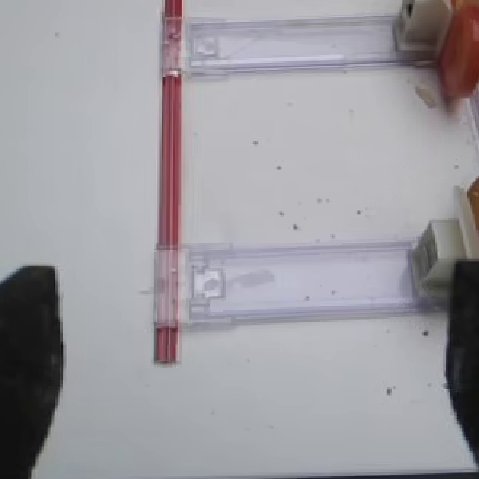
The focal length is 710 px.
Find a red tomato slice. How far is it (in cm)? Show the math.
Position in the image: (460, 61)
Edge pixels: (450, 97), (478, 4)
Size in the image = sqrt((478 - 450)**2 + (97 - 4)**2) = 97 px
Actual size ~ 4.7 cm
Distance from the camera = focal length * actual size / size in the image = 710 * 4.7 / 97 = 34.4 cm
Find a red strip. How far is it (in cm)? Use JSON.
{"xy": [169, 182], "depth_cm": 36.4}
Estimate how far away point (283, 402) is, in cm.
31.2
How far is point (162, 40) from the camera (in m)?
0.41
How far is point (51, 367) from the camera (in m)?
0.12
